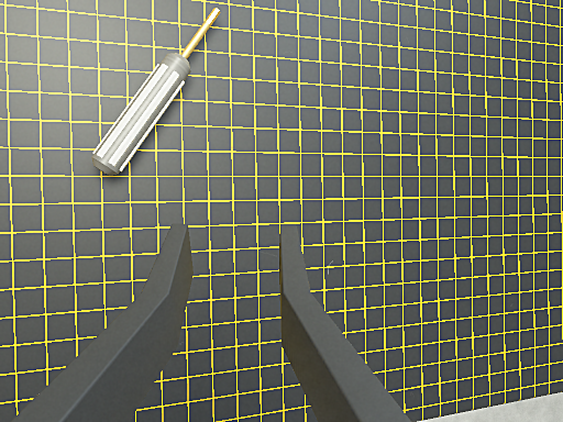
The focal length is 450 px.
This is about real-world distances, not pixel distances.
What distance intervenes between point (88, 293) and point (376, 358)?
0.569ft

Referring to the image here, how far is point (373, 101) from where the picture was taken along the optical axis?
28.1 cm

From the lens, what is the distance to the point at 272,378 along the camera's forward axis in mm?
261

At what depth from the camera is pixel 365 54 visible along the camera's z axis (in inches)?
10.97

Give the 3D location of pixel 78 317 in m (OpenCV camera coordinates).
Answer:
(-0.102, 0.053, 0.228)

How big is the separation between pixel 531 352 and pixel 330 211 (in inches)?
7.37

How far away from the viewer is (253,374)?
258 millimetres

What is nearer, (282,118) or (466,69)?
(282,118)

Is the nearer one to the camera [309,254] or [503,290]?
[309,254]

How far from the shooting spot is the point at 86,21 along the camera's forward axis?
22.8 centimetres

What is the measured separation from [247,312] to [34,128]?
0.145 m

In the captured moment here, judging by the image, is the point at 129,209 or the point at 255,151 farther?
the point at 255,151

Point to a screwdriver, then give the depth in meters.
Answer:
(146, 107), 0.223 meters

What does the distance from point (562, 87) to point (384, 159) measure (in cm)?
15.9

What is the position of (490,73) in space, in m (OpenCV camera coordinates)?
(0.143, -0.094, 0.310)

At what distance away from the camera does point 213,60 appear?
0.816 ft

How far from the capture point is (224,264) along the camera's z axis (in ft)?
0.826

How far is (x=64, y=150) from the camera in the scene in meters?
0.225
